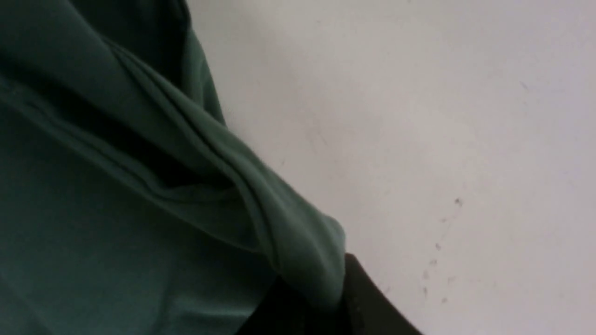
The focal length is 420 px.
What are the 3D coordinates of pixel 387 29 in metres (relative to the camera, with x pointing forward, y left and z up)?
(0.198, -0.038, 0.068)

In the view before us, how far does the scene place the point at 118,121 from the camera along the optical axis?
0.15 meters

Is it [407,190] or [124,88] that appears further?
[407,190]

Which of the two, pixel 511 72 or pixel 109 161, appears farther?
pixel 511 72

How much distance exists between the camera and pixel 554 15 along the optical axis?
231mm

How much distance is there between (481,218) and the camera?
210mm

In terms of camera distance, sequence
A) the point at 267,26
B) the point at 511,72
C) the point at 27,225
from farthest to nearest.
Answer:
the point at 511,72
the point at 267,26
the point at 27,225

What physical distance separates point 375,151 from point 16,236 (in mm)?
144

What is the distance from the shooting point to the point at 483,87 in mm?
213

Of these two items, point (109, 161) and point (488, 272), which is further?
point (488, 272)

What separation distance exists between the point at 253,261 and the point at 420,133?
0.10 metres

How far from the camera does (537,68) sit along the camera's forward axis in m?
0.23

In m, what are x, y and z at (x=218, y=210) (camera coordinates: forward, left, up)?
(0.156, 0.033, -0.013)

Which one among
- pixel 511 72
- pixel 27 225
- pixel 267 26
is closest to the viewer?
pixel 27 225

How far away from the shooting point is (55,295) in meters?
0.15

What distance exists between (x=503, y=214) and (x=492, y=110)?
0.05 metres

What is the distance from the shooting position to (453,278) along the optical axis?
20.3 cm

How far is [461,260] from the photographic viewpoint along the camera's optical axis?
0.20 m

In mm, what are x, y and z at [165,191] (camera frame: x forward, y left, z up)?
(153, 51, -6)

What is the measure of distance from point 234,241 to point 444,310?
0.355ft

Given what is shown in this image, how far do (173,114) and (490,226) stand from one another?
158 mm

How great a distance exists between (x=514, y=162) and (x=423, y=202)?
2.29 inches

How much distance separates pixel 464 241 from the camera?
0.21 meters
